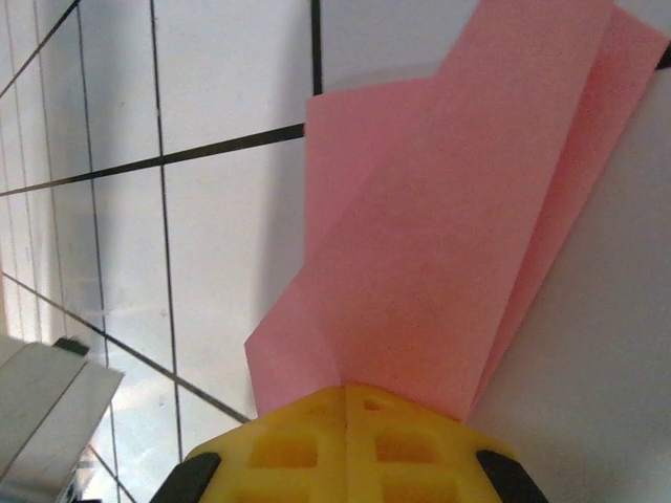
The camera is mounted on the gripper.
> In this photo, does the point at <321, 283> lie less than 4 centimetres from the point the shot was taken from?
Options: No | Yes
No
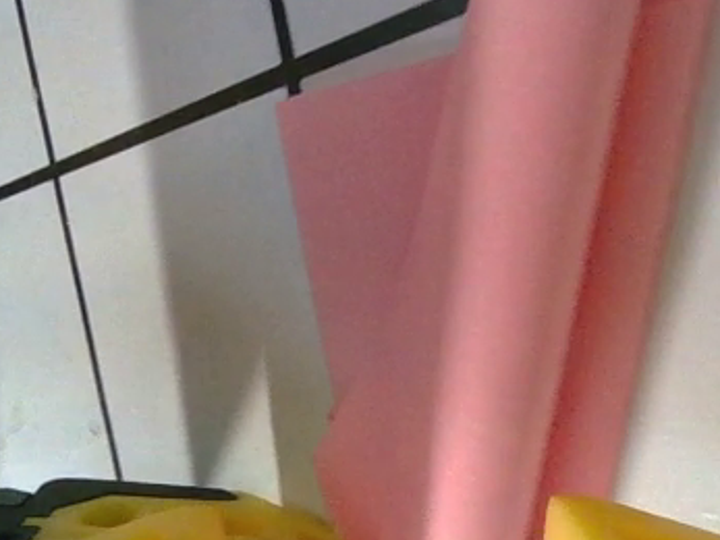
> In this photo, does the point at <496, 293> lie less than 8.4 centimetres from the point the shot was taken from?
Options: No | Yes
No
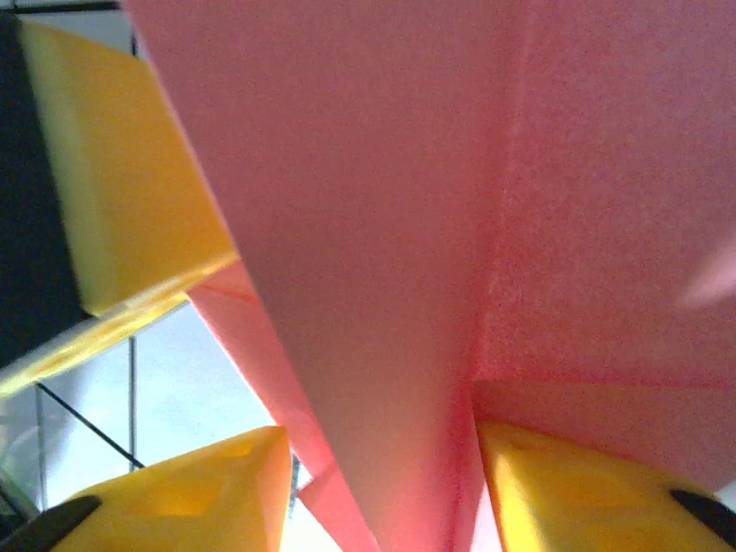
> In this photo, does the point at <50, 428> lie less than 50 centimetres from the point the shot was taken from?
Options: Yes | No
Yes
